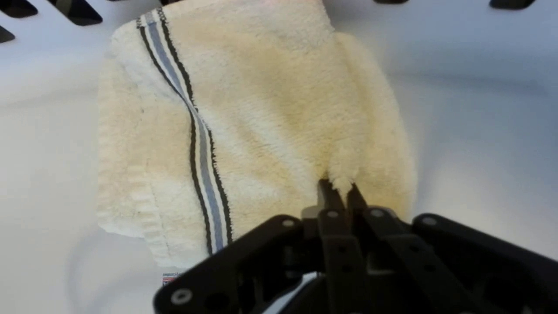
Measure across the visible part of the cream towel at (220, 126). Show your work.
True size ~ 18.3 cm
Edges: (98, 154), (391, 88)
Size in pixels = sqrt((391 - 98)**2 + (154 - 88)**2) = 300 px
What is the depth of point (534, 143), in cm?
18.8
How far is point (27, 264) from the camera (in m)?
0.223
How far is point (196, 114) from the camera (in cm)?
17.6
